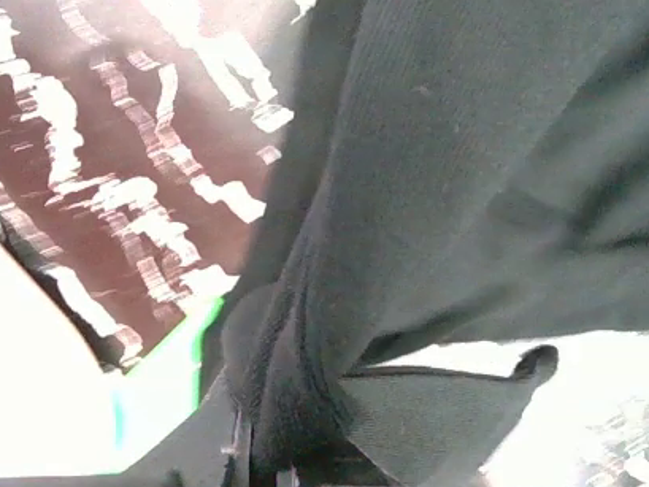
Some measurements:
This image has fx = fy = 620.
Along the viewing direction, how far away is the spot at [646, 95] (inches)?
approx. 9.3 inches
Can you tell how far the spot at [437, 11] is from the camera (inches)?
approx. 4.6 inches
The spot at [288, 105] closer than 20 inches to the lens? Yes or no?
yes
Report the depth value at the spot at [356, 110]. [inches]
approx. 5.2 inches
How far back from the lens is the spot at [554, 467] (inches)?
approx. 12.3 inches
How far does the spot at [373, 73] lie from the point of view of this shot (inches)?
approx. 5.0 inches
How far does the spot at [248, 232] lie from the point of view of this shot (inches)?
approx. 13.3 inches
